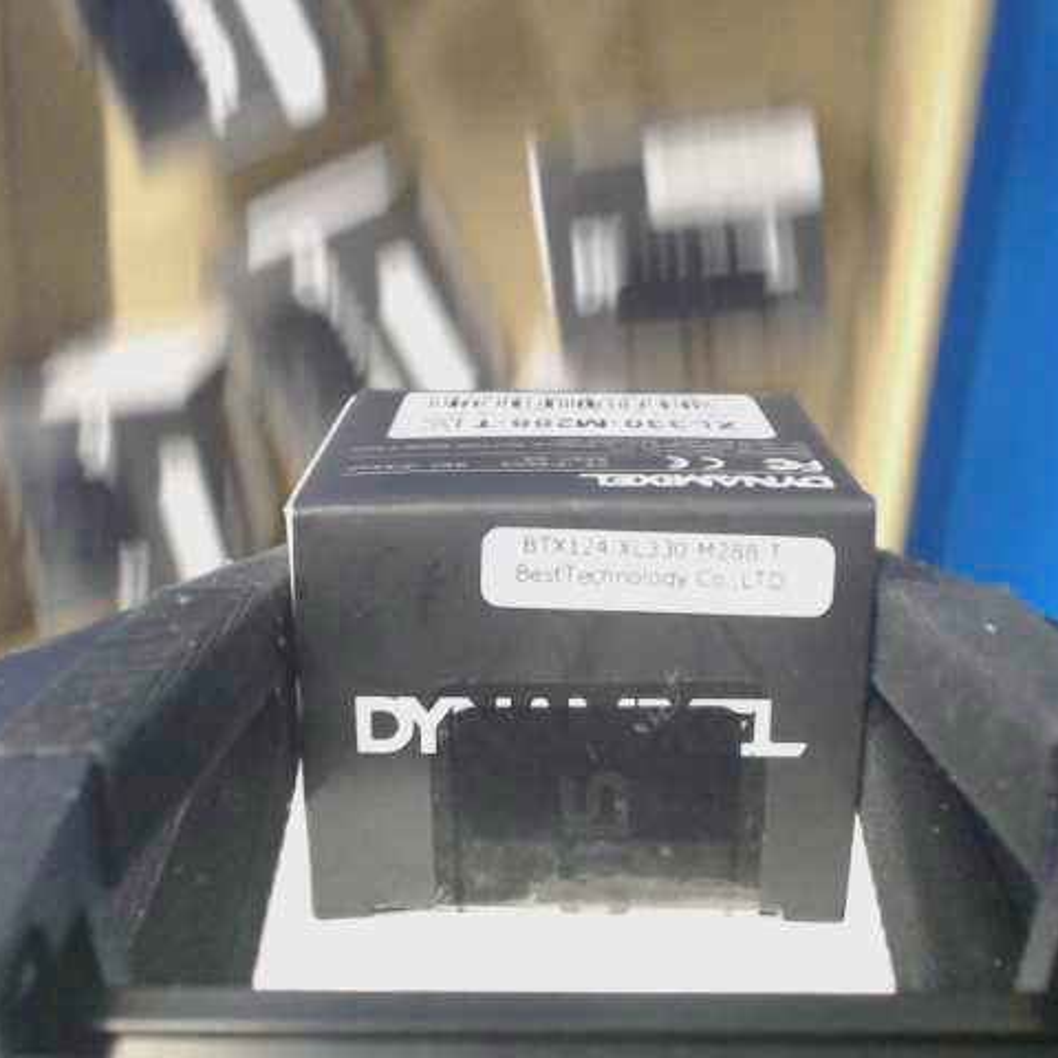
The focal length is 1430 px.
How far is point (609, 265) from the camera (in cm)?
30.4
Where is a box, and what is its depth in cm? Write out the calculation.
Pixel: (583, 607)
Edges: (299, 653), (866, 658)
Size in the image = sqrt((866 - 299)^2 + (658 - 653)^2) = 567 px
Actual size ≈ 5.2 cm
Depth = focal length * actual size / size in the image = 1430 * 5.2 / 567 = 13.1 cm
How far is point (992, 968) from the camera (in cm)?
12.0
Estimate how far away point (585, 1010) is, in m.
0.07
